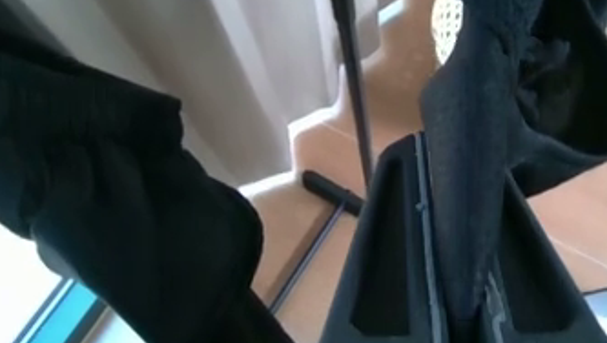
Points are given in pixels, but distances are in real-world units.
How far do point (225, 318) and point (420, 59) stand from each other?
4.406ft

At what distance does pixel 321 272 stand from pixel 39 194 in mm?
1126

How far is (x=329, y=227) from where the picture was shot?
1431mm

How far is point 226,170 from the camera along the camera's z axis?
135.8 centimetres

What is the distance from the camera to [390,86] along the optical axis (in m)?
1.568

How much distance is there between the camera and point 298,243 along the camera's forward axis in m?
1.427

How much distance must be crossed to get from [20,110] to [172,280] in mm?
112

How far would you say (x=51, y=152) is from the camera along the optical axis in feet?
0.993

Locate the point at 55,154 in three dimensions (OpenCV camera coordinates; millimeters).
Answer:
(-117, -8, 304)

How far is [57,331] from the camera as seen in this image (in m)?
1.398

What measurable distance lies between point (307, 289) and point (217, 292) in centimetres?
103.7

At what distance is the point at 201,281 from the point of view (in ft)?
1.149

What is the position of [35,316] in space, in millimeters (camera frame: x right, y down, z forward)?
(-587, 323, 1399)

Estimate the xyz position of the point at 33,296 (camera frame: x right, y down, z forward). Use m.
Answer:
(-0.574, 0.271, 1.362)

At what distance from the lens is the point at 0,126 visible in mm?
287

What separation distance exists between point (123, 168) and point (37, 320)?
122.6 cm

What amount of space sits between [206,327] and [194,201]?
3.15 inches

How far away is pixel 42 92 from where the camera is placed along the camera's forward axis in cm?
30.3
